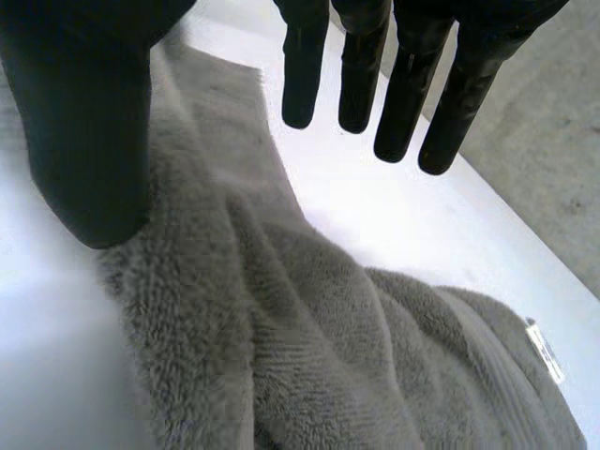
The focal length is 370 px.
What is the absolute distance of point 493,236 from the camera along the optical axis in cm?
56.2

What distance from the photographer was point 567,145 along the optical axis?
0.594 metres

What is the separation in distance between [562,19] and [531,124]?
0.161 metres

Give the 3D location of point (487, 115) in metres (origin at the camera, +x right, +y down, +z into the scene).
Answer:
(0.345, -0.193, 0.666)

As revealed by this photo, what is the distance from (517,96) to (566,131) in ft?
0.321

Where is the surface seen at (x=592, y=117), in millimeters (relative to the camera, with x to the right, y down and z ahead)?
(459, -162, 568)

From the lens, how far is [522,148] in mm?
636

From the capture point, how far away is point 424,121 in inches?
28.54

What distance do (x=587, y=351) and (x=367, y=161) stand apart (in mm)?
404

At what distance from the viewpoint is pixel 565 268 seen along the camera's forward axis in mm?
610

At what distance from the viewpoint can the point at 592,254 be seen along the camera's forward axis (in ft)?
1.946

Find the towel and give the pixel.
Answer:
(309, 338)

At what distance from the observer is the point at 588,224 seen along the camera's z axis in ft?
1.940

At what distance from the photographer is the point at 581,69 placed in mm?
569

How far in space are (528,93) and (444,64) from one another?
0.159 m
